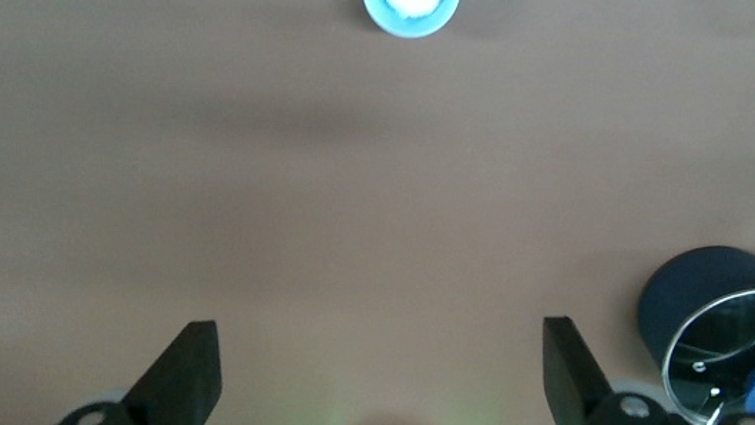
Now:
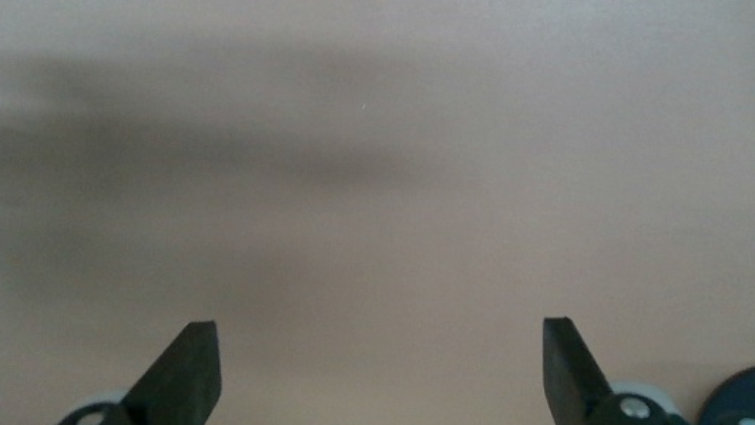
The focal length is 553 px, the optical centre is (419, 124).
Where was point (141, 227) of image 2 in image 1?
[128, 152]
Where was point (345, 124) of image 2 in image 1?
[317, 46]
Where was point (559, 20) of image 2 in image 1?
out of view
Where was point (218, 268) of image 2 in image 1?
[204, 187]
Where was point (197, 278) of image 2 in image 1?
[184, 198]
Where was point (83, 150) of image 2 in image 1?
[65, 80]
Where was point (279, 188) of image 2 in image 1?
[258, 110]
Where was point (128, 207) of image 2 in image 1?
[114, 134]
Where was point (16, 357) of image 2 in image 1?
[17, 279]
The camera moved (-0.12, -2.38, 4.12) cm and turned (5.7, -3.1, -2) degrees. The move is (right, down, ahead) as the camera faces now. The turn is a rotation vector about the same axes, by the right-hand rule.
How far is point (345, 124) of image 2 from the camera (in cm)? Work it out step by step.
Same point in image 1: (317, 46)
Lens distortion: small
With the camera's turn undone = (317, 46) rotated by (-5.7, 3.1, 2) degrees = (350, 99)
Disparity in y = 99 − 124 = -25 px
Pixels from centre = 99 − 124 = -25 px
Depth = (focal length × move down − pixels from centre × move ahead) ÷ disparity = (553 × (-2.38) − (-25) × 4.12) ÷ (-25) = (-1316.14 − (-103)) ÷ (-25) = -1213.14 ÷ (-25) = 48.5 cm
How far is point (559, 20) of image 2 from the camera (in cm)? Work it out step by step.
Same point in image 1: out of view, so can't triangulate
Depth ≈ 45.4 cm
